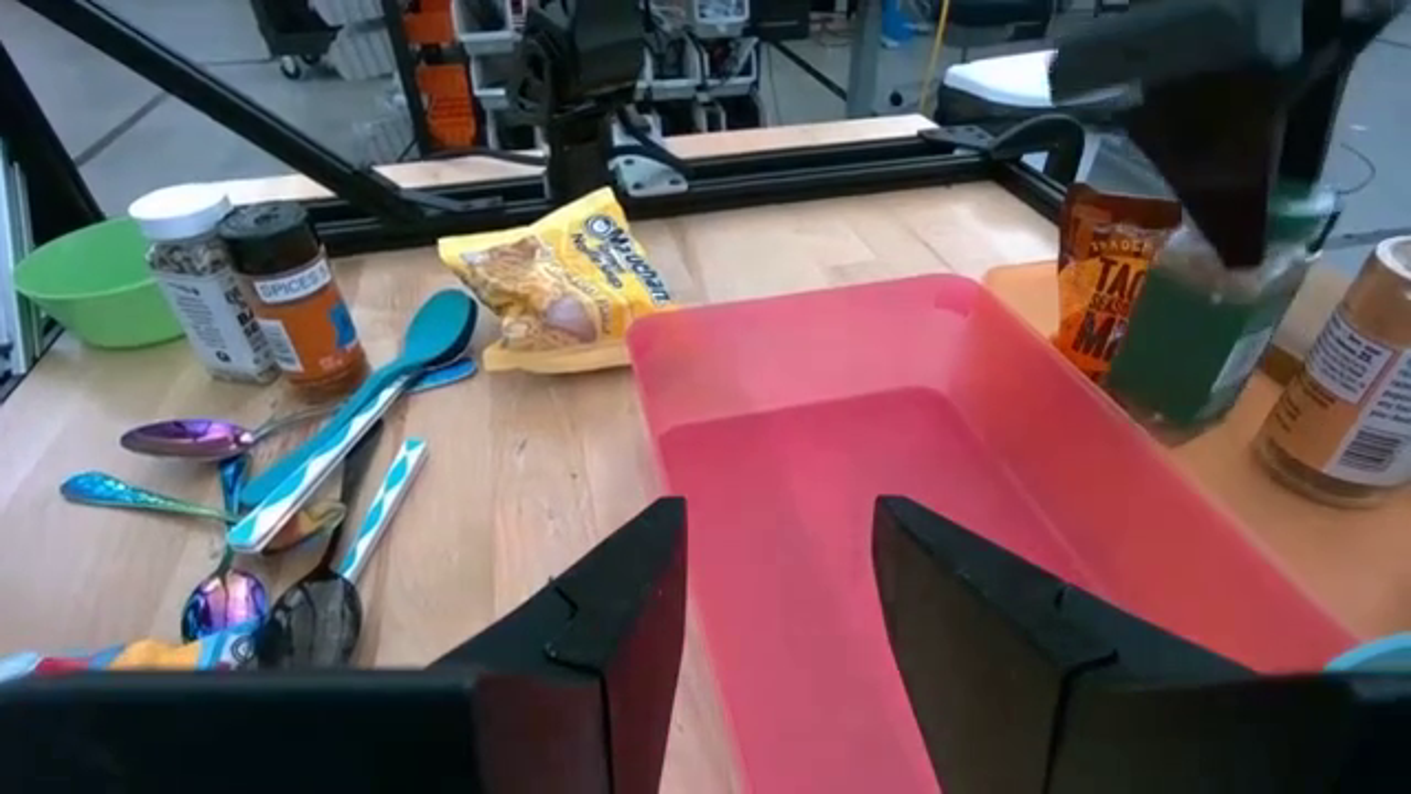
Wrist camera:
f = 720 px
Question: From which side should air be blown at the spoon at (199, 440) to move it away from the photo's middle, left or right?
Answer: right

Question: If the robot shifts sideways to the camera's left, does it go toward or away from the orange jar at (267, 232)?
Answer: toward

